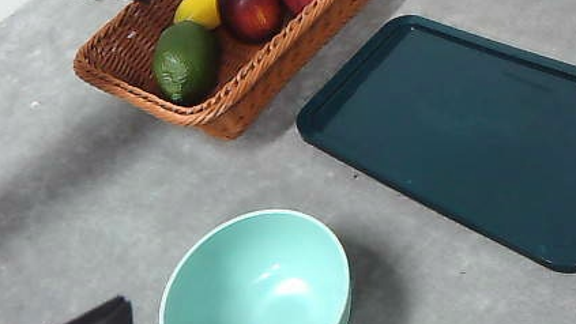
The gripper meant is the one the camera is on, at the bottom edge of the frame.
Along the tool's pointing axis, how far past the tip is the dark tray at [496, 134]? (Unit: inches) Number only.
13.4
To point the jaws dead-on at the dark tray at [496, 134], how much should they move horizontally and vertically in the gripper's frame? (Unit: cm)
10.6 to the right, then 7.3 down
